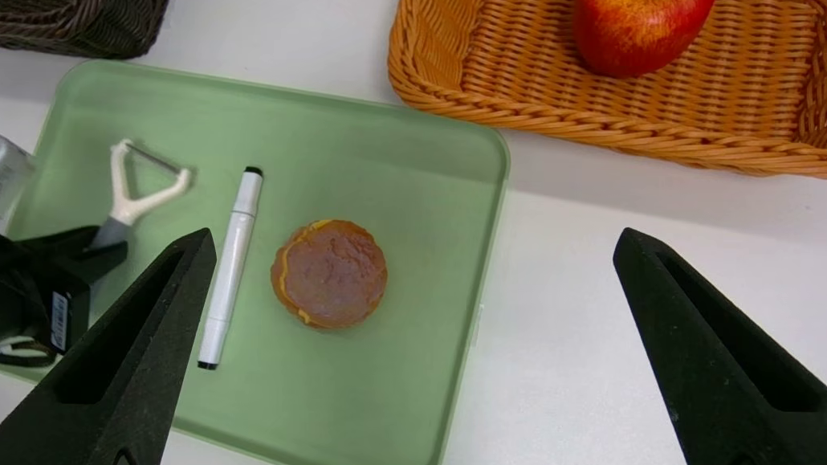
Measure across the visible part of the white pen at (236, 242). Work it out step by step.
Real size ~ 15.4 cm
Opposite edges: (206, 369), (254, 167)
Size in pixels = sqrt((254 - 206)**2 + (369 - 167)**2) = 208 px
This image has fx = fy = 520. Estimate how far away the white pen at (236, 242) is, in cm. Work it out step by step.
Distance from the camera = focal length * real size / size in pixels = 520 * 15.4 / 208 = 38.5 cm
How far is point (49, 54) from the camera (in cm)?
46.9
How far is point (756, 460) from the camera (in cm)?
7.1
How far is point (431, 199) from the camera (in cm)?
38.3
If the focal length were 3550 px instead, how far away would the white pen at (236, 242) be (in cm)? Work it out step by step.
Distance from the camera = focal length * real size / size in pixels = 3550 * 15.4 / 208 = 262.8 cm
